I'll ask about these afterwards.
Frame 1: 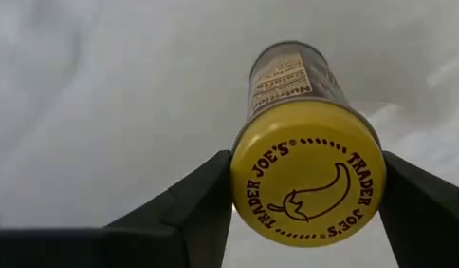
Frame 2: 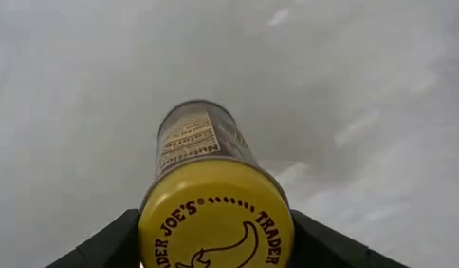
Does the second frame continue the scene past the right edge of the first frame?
yes

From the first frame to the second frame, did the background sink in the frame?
yes

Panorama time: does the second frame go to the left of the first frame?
no

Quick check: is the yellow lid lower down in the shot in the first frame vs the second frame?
no

